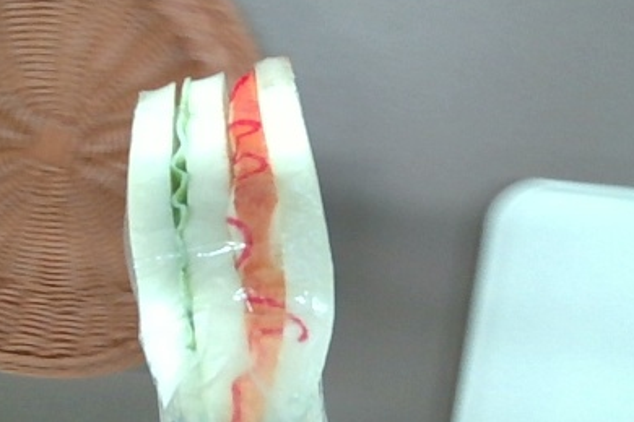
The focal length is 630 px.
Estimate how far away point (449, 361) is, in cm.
45.2
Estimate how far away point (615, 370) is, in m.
0.45
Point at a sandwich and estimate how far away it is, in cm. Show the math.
Position in the image: (230, 281)
Endpoints: (142, 344), (334, 321)
Span in the image = sqrt((334 - 142)**2 + (344 - 321)**2) = 193 px
True span ~ 4.7 cm
Distance from the camera = focal length * true span / span in the image = 630 * 4.7 / 193 = 15.3 cm
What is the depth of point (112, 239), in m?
0.43
